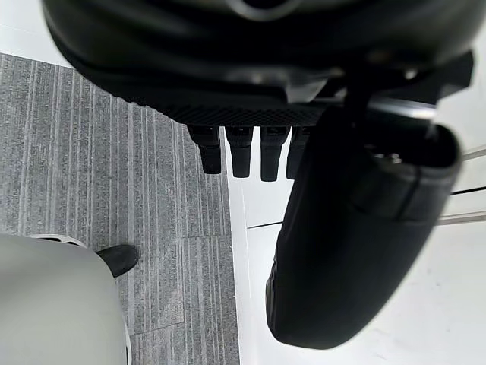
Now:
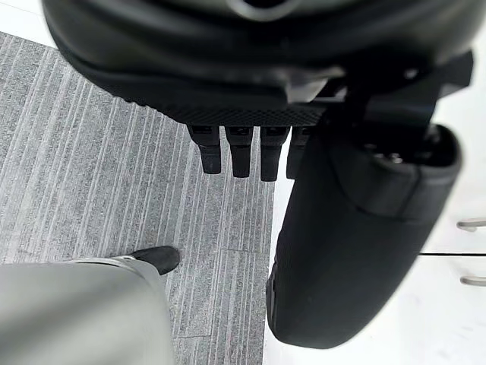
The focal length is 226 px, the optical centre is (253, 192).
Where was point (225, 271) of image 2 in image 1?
[188, 258]
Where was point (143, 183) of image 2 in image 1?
[81, 183]
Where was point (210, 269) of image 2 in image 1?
[173, 259]
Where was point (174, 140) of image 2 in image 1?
[109, 132]
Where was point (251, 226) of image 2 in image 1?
[209, 211]
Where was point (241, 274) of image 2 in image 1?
[205, 258]
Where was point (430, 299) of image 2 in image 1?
hidden
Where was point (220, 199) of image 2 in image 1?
[172, 189]
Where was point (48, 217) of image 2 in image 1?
out of view
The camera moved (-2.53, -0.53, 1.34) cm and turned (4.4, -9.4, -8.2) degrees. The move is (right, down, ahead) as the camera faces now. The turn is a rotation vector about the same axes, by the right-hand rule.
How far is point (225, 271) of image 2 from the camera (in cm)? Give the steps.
Match in image 1: (188, 258)
Lens distortion: small
With the camera's turn undone = (188, 258) rotated by (-4.4, 9.4, 8.2) degrees = (216, 267)
Parallax in x = 216 - 225 = -9 px, too small to triangulate
Depth ≈ 61.5 cm
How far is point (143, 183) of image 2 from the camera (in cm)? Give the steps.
Match in image 1: (81, 183)
Lens distortion: small
With the camera's turn undone = (81, 183) rotated by (-4.4, 9.4, 8.2) degrees = (135, 181)
Parallax in x = 135 - 143 = -8 px, too small to triangulate
Depth ≈ 57.7 cm
